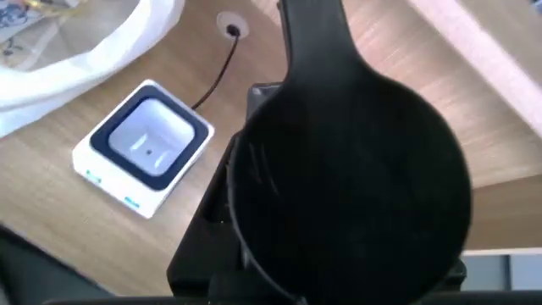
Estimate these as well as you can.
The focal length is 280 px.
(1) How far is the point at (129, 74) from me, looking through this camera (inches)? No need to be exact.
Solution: I'd say 14 in.
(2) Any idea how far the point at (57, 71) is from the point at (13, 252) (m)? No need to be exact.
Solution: The distance is about 0.18 m.
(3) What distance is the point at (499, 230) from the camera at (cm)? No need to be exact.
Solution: Estimated at 43 cm.
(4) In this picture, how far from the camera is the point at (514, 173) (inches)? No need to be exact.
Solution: Roughly 18 in.
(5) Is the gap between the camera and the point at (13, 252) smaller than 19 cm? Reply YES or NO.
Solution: NO.
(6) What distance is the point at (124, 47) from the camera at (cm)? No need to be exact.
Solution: That's 29 cm.
